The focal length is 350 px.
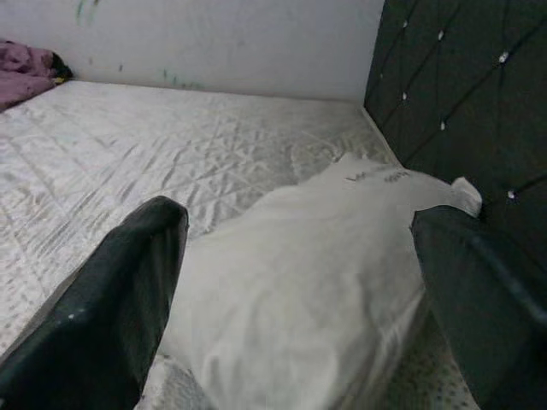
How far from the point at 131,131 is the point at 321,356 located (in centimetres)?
95.2

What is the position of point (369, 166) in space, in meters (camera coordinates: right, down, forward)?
(0.183, -0.067, 0.670)

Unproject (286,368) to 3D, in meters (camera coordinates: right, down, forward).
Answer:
(0.012, 0.160, 0.335)

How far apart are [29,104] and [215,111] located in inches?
25.02

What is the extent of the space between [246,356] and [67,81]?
1.51m

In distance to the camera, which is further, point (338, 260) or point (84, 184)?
point (84, 184)

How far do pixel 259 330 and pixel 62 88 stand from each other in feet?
4.63

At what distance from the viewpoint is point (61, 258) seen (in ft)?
2.01

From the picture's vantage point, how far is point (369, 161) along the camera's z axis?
71.3 cm

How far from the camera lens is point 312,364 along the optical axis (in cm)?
33.2

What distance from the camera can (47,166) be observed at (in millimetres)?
863

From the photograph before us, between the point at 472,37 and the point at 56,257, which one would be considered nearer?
the point at 56,257

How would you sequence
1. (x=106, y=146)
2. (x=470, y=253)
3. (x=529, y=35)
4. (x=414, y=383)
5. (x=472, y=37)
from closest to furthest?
(x=470, y=253)
(x=414, y=383)
(x=529, y=35)
(x=472, y=37)
(x=106, y=146)

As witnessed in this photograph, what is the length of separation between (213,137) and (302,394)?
2.903ft

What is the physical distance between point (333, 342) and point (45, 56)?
4.978 ft

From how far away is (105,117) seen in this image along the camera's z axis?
3.771ft

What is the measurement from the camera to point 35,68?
1328 millimetres

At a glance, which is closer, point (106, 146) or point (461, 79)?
point (461, 79)

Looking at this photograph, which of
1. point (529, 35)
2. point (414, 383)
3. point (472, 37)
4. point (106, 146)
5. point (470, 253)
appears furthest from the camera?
point (106, 146)

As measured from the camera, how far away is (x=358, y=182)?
59.5cm

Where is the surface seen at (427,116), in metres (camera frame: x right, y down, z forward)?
(0.387, -0.216, 0.877)

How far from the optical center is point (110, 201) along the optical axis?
764mm

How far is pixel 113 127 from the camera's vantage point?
1.08 metres
